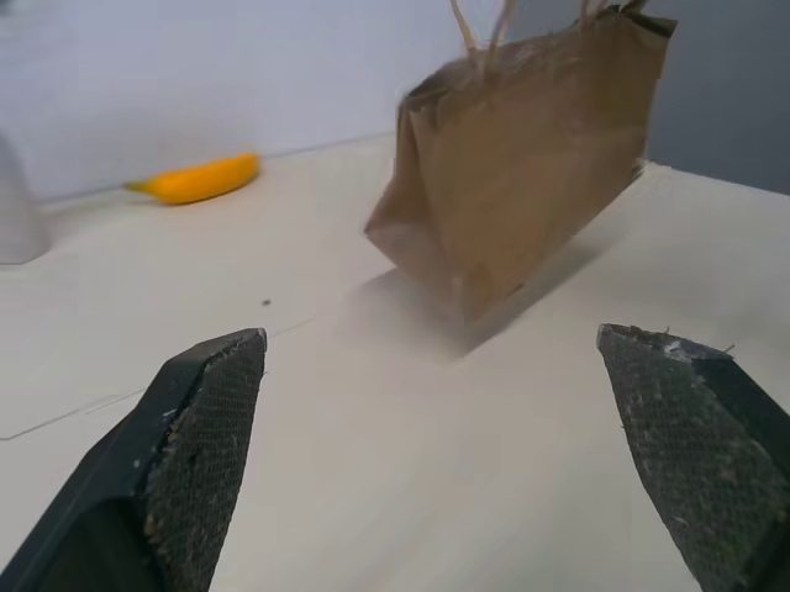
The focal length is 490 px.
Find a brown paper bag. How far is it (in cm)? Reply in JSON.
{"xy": [520, 185], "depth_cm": 29.0}
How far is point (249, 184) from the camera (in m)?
0.63
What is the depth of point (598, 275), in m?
0.40
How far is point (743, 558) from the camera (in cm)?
6.2
